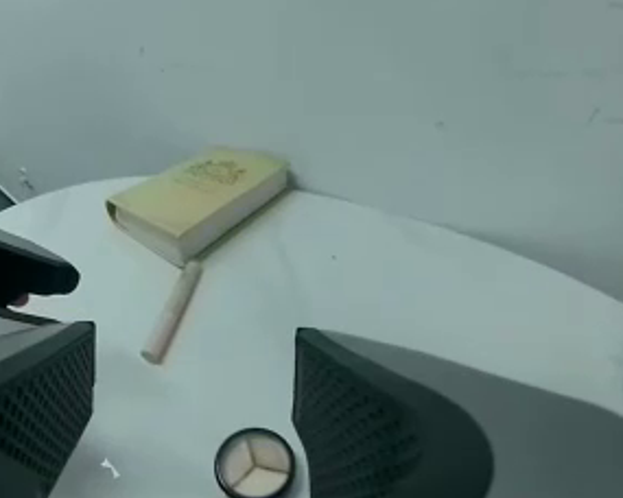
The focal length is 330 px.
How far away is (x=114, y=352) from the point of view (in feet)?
0.852

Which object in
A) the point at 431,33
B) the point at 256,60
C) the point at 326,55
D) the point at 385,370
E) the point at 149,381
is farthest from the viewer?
the point at 256,60

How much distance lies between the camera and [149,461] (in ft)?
0.652

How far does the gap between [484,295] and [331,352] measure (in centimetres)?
30.5

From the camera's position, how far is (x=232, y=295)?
33.0cm

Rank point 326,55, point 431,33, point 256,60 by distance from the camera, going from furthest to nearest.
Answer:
point 256,60 > point 326,55 > point 431,33

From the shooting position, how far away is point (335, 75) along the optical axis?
380mm

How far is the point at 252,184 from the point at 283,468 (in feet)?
1.030

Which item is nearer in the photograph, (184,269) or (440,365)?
(440,365)

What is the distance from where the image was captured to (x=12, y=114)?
0.980m

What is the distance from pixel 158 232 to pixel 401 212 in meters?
0.308

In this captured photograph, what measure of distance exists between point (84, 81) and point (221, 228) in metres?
0.625

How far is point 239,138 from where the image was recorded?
50.0cm

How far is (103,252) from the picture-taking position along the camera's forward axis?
14.21 inches

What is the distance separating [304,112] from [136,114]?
39.9 cm

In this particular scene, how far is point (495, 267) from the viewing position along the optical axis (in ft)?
1.232

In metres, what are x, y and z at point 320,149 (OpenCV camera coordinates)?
(0.016, -0.135, 0.450)

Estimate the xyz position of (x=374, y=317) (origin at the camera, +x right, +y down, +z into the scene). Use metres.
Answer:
(0.059, 0.063, 0.320)

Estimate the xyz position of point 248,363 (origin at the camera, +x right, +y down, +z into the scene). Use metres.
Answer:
(-0.048, 0.096, 0.273)

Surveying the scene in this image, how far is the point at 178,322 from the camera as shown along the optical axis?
297 mm

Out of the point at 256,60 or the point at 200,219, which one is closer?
the point at 200,219

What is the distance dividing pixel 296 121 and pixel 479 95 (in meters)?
0.231
